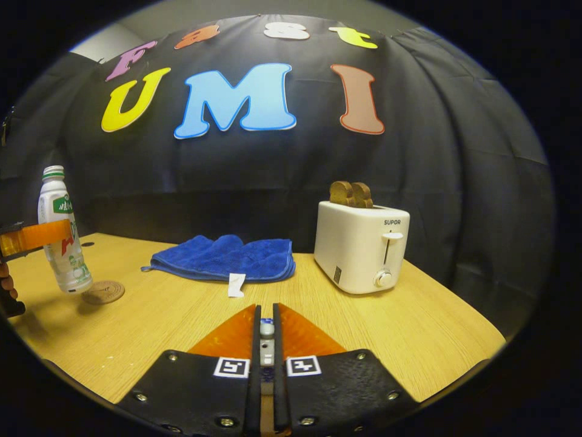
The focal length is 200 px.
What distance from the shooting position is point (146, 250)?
43.6cm

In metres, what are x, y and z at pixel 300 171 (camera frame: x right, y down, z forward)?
(0.028, -0.142, 0.502)

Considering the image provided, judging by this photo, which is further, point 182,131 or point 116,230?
point 116,230

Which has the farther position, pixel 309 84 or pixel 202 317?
pixel 309 84

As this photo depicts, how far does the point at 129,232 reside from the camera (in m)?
0.496

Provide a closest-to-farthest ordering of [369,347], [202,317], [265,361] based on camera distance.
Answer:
[265,361], [369,347], [202,317]

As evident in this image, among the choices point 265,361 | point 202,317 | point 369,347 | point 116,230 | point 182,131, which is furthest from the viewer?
point 116,230

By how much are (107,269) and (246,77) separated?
28.24 inches

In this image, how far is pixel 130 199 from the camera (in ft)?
1.526

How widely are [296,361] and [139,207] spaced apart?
0.653 metres

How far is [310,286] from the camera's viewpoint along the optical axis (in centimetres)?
34.6

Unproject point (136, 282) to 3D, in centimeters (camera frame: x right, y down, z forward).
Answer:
(-29.5, 14.4, 26.7)

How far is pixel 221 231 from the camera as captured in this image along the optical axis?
52.1 cm

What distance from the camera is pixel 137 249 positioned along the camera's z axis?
437mm

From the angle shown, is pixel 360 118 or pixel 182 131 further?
pixel 360 118

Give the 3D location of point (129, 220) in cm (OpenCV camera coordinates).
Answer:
(-54.0, 0.2, 48.3)

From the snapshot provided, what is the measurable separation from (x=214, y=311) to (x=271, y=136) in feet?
1.558

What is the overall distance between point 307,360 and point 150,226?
0.633 metres

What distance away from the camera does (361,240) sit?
292 millimetres

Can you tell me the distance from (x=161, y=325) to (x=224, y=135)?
511 mm

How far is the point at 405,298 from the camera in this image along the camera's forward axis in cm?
28.0

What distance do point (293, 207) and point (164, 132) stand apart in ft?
1.540

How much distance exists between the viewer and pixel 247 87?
1.435ft
